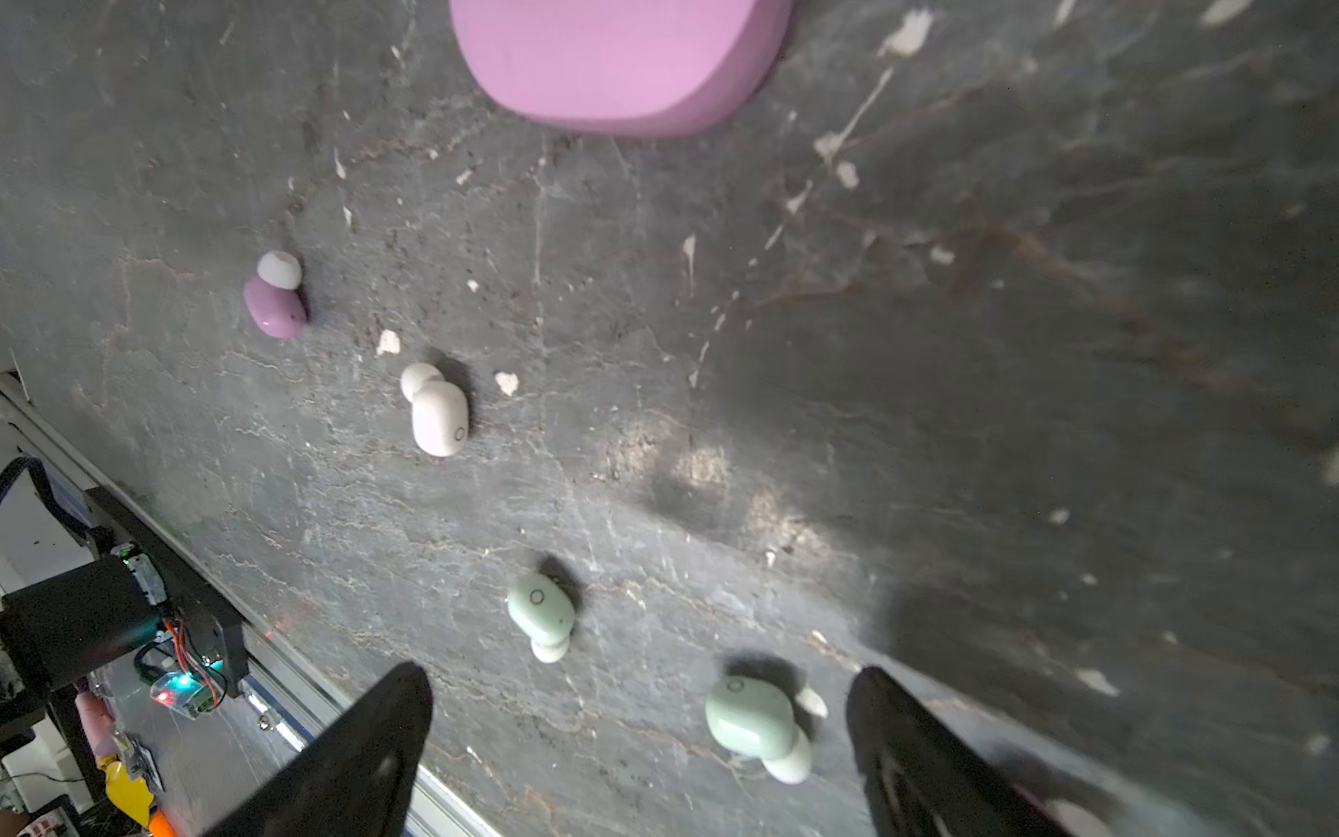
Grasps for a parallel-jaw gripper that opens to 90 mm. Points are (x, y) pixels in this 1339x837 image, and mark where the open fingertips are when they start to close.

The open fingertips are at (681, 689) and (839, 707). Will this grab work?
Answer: Yes

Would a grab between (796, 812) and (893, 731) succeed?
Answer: No

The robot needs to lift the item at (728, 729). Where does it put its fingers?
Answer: [[732, 758], [803, 664]]

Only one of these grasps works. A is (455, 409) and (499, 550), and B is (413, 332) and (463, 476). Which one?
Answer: B

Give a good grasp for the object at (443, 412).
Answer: [[407, 442], [498, 359]]

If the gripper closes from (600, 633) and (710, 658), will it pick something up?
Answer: No

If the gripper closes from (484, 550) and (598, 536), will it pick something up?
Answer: No

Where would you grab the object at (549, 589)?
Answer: [[504, 612], [620, 607]]

